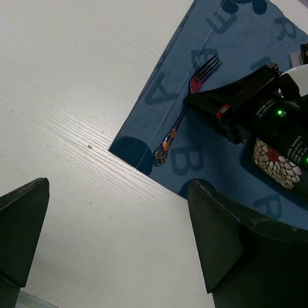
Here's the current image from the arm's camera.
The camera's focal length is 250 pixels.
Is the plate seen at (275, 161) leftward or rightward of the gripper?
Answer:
right
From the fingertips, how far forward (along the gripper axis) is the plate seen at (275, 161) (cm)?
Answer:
19.1 centimeters
